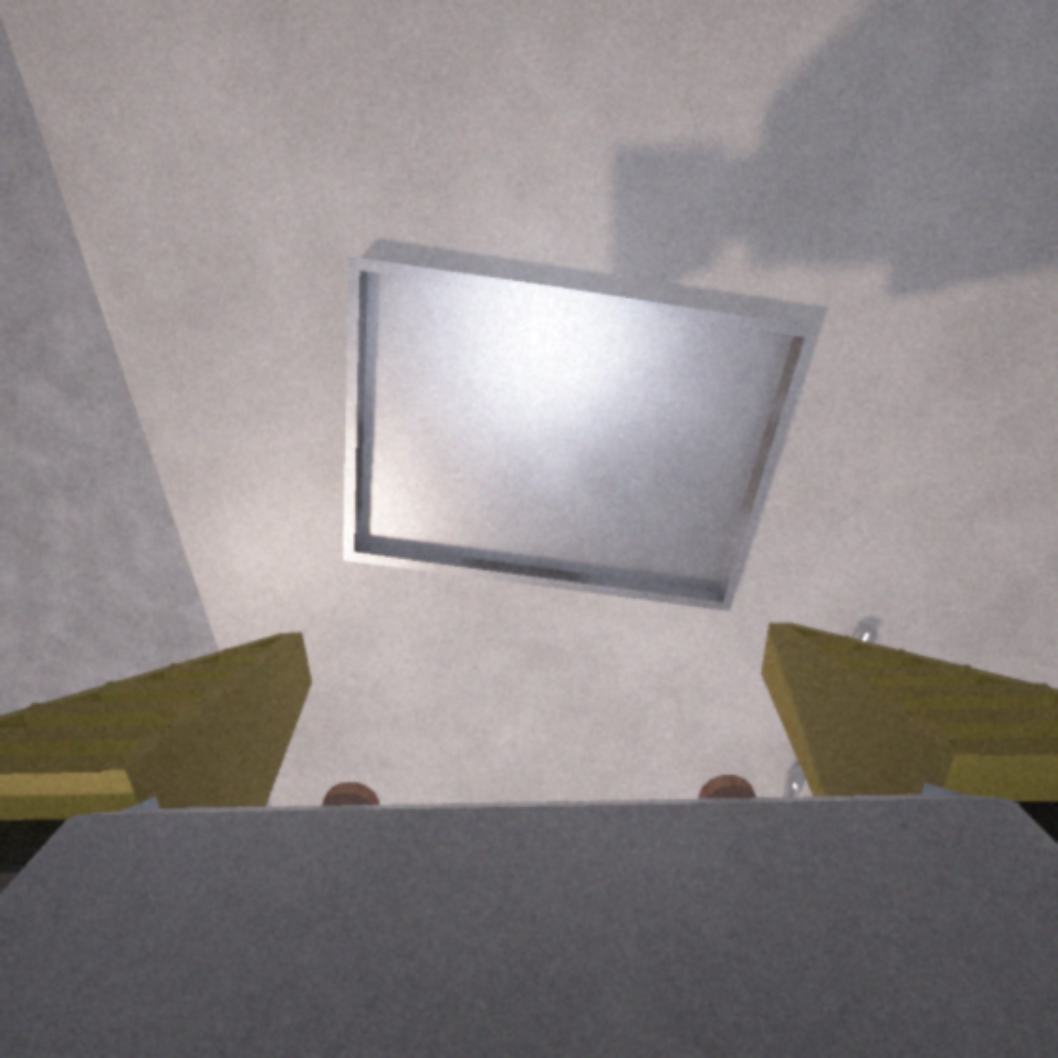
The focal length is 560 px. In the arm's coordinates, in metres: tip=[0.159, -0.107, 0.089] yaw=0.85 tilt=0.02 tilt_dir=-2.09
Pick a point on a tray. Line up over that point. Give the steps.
Tray: at (560, 433)
Going straight down, the gripper lands at: (538, 463)
Error right in the picture ≈ 0.009 m
Error up in the picture ≈ 0.011 m
Picture right, in the arm's axes = (cos(yaw), sin(yaw)) = (cos(0.85), sin(0.85)) = (0.660, 0.751)
Picture up, in the arm's axes = (-sin(yaw), cos(yaw)) = (-0.751, 0.660)
Move = error right × picture right + error up × picture up = 0.009 × (0.660, 0.751) + 0.011 × (-0.751, 0.660) = (-0.002, 0.014) m
Target = tip + move = (0.159, -0.107) + (-0.002, 0.014) = (0.157, -0.093) m
Distance to move = √((-0.002)² + 0.014²) = 0.014 m
Lined up to begin with (within 0.02 m)? 0.014 < 0.02, so yes
